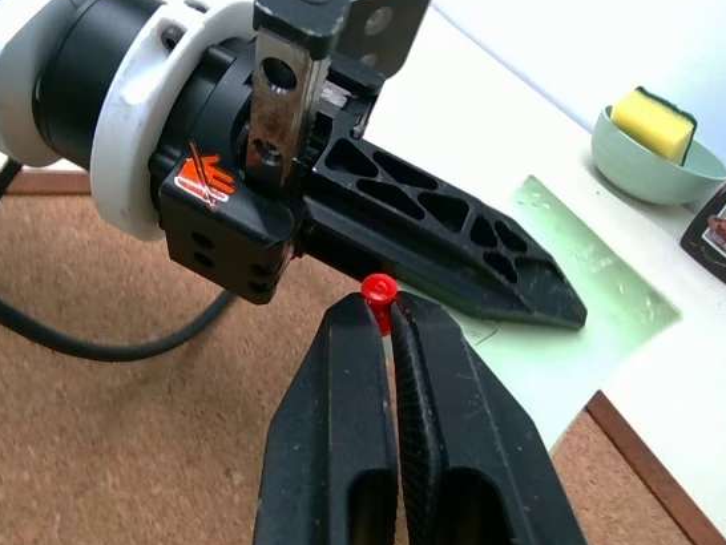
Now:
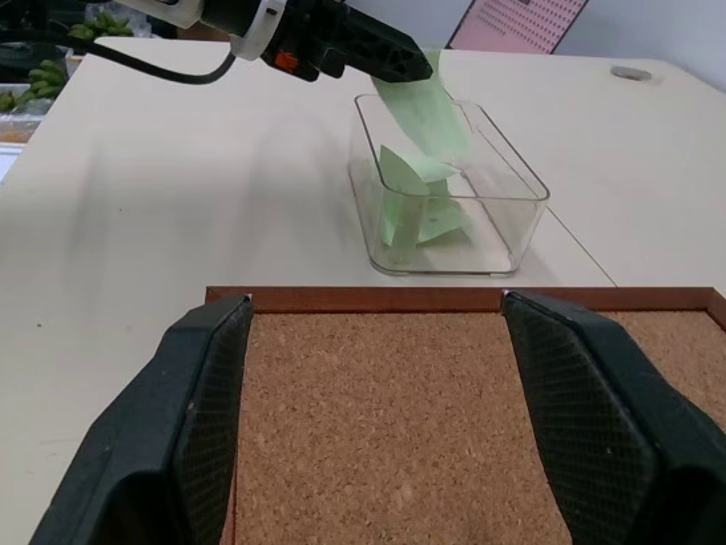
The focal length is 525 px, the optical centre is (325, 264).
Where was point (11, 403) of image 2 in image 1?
out of view
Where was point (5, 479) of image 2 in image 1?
out of view
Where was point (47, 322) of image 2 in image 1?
out of view
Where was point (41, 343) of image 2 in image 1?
out of view
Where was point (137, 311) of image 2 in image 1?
out of view
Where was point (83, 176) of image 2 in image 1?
out of view
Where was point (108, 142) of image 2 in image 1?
out of view
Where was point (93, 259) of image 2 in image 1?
out of view
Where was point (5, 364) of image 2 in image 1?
out of view
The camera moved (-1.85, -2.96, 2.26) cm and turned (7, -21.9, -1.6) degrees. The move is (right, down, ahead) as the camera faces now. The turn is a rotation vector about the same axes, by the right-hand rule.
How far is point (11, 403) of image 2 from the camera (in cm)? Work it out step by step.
Match in image 1: out of view, so can't triangulate
Depth ≈ 22.9 cm
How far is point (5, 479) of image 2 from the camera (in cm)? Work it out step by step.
Match in image 1: out of view, so can't triangulate
Depth ≈ 20.1 cm
